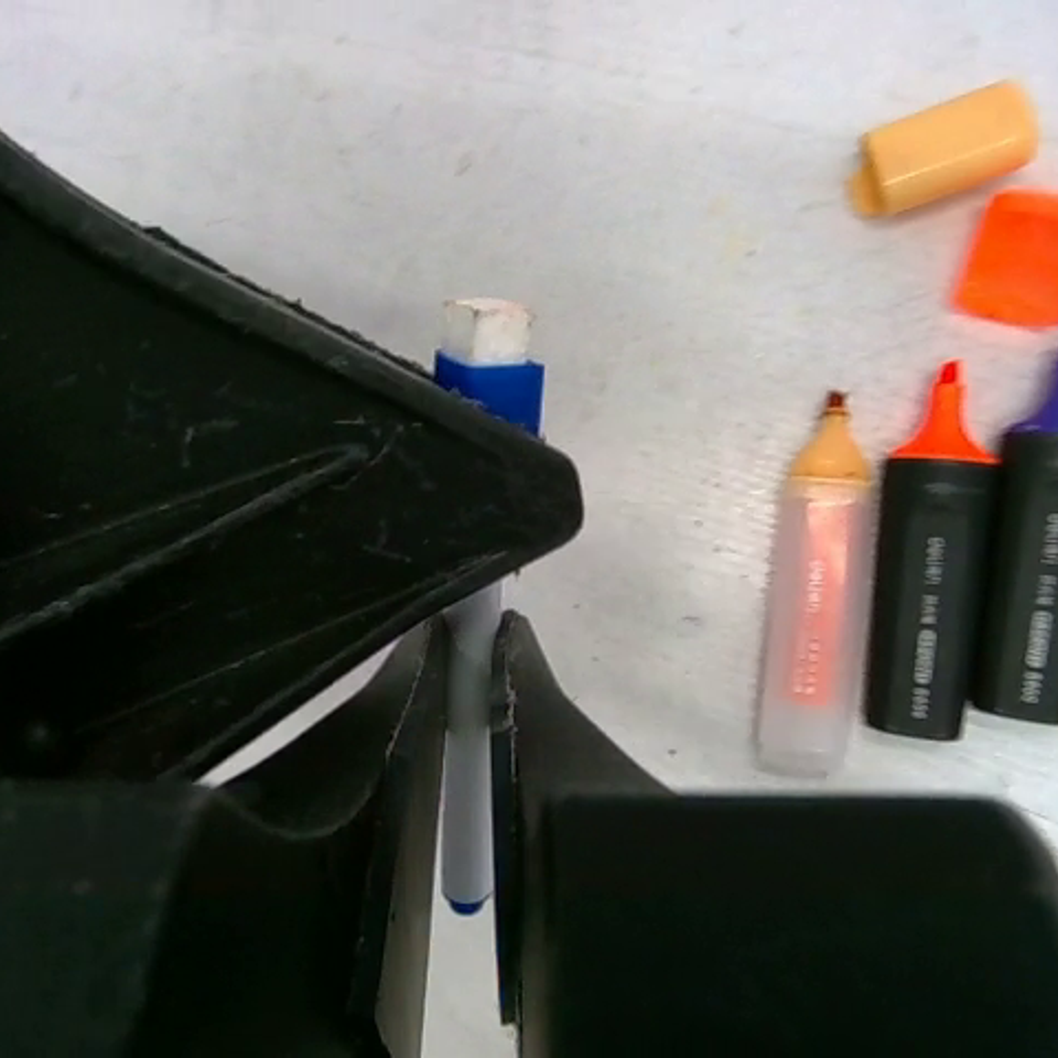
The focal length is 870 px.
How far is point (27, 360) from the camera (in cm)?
8.1
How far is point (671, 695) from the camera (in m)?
0.25
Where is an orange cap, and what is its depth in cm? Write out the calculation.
Location: (1021, 274)
Opposite edges: (1005, 323), (1045, 192)
Size in pixels = sqrt((1045 - 1005)**2 + (323 - 192)**2) = 137 px
Physical size ~ 3.4 cm
Distance = focal length * physical size / size in pixels = 870 * 3.4 / 137 = 21.6 cm
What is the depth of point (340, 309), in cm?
29.2
